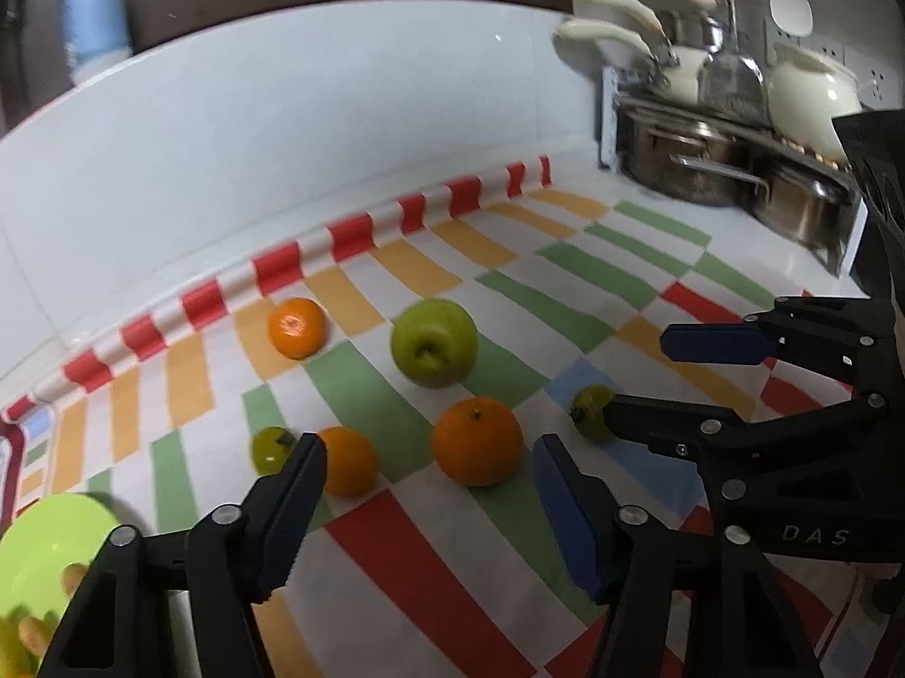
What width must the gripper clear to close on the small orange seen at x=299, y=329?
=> approximately 40 mm
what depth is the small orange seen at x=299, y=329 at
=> approximately 239 mm
